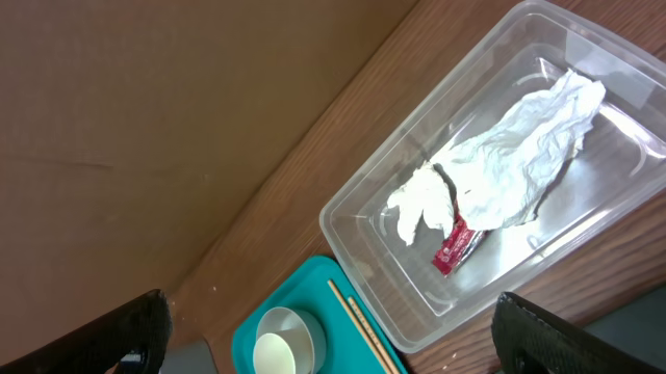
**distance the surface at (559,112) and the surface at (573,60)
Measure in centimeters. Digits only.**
5.5

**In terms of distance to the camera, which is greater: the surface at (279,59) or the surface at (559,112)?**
surface at (279,59)

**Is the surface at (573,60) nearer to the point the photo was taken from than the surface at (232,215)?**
yes

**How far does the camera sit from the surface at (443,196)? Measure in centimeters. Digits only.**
39.4

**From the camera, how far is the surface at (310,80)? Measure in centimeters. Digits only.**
50.2

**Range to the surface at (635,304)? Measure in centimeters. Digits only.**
30.6

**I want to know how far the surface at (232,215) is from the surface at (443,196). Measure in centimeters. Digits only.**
43.1

